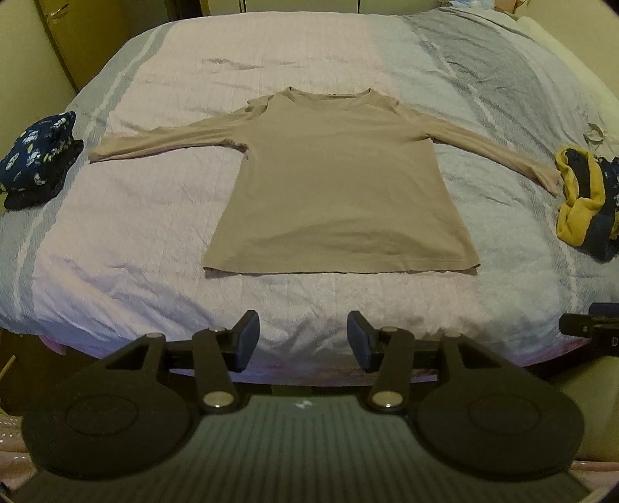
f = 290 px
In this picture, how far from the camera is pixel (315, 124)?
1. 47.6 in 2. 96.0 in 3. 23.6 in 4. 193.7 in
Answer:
3
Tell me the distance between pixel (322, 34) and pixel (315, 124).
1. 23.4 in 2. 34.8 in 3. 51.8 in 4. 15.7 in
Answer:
1
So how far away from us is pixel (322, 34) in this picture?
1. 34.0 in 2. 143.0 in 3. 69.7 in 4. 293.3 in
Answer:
1
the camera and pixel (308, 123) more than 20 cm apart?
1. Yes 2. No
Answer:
1
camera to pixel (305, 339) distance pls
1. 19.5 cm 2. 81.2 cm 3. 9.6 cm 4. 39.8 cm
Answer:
4
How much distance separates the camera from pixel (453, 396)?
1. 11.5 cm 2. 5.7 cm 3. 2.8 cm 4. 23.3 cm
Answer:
2
